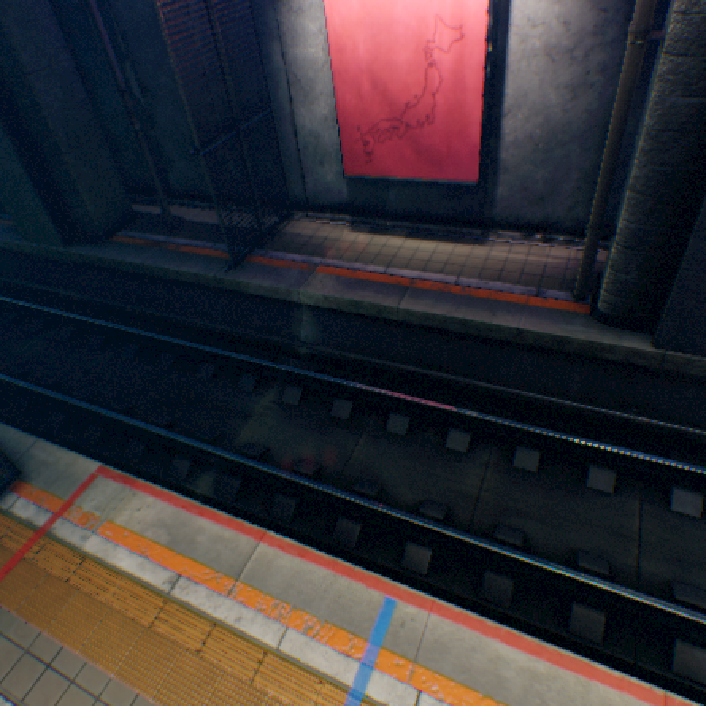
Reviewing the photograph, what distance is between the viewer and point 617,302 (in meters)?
7.73

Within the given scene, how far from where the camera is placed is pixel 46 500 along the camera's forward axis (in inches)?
258

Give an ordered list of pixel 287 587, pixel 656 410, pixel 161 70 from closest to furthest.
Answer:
pixel 287 587 → pixel 656 410 → pixel 161 70

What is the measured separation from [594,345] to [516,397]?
151 cm

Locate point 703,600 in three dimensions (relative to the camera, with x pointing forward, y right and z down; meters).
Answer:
(6.03, 3.96, 2.80)

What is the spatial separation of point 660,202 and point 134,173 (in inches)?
480

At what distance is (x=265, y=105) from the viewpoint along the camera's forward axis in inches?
399

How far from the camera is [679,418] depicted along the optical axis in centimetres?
781

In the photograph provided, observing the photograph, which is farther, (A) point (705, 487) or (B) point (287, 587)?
(A) point (705, 487)

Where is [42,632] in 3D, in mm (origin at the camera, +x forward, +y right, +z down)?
(5297, -3294, 2945)

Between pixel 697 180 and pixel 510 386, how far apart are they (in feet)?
12.8

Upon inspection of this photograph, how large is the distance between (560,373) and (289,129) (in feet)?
23.8

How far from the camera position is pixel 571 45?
25.6 ft

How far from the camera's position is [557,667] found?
4.71 m

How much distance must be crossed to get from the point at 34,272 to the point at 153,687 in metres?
11.7

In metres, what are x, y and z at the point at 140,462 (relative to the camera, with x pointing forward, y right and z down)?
(8.44, -3.59, 1.84)

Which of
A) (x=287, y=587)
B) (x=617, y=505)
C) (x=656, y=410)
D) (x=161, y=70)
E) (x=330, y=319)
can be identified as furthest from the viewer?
(x=161, y=70)

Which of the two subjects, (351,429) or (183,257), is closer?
(351,429)

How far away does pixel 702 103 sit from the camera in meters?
5.77

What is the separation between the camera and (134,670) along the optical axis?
4.95m

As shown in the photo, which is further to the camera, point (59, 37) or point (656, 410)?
point (59, 37)

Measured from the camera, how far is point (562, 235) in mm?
9756

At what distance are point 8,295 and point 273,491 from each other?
9817 mm
